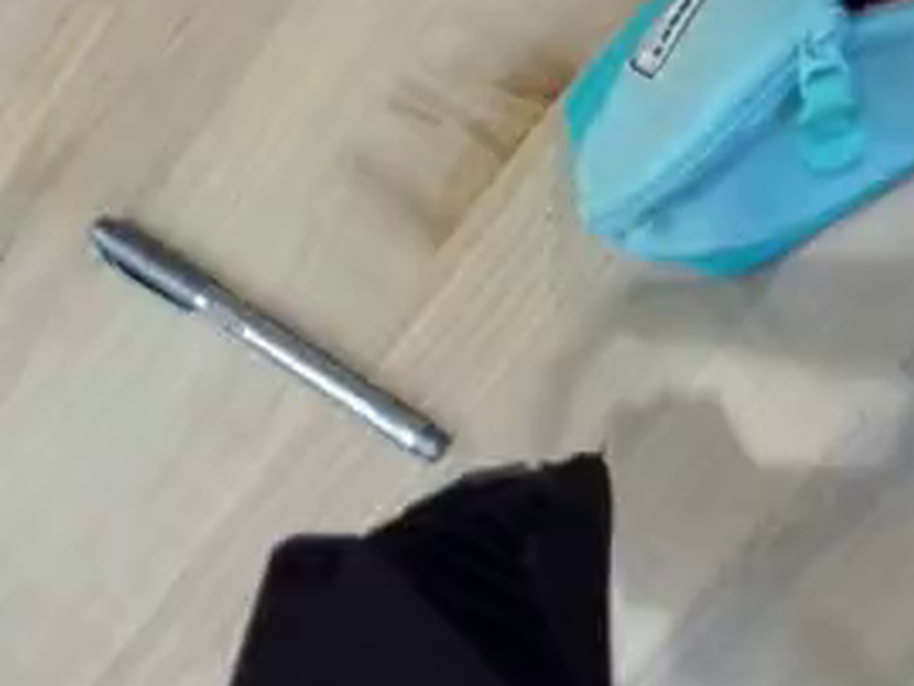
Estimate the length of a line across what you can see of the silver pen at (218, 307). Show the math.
Physical size ≈ 14.1 cm
Edge pixels: (97, 228), (440, 454)
Apparent size = √((440 − 97)² + (454 − 228)²) = 411 px
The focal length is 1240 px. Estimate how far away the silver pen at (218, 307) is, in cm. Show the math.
Depth = focal length × physical size / apparent size = 1240 × 14.1 / 411 = 42.5 cm
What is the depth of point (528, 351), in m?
0.40
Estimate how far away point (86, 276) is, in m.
0.43
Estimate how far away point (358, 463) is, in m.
0.41
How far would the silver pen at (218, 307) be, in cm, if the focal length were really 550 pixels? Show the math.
Depth = focal length × physical size / apparent size = 550 × 14.1 / 411 = 18.9 cm
